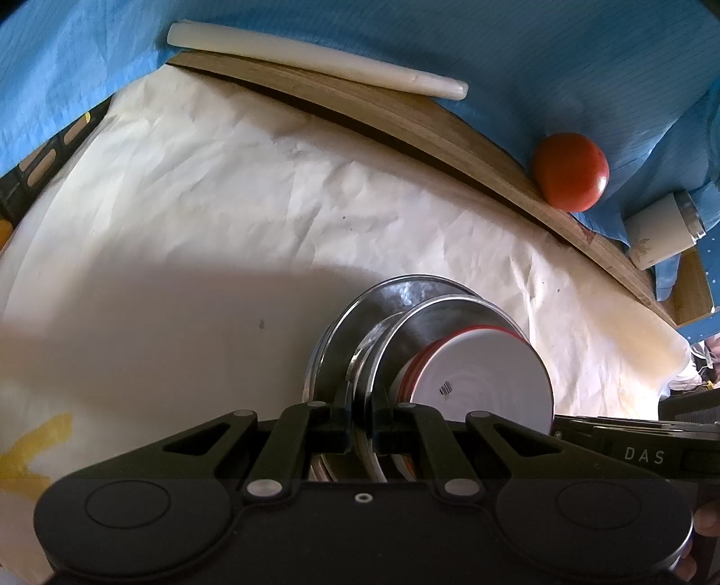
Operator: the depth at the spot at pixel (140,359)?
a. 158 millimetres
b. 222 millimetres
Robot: a
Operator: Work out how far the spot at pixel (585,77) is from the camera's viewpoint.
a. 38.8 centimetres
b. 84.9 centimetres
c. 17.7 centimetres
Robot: c
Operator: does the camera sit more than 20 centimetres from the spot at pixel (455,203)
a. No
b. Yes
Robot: b
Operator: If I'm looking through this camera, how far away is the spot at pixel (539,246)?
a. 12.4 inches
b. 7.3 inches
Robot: a
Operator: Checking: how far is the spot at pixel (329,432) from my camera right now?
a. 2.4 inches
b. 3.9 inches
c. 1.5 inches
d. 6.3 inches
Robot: b
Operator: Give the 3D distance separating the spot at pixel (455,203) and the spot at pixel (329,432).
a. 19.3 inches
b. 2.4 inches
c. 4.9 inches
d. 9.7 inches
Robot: d
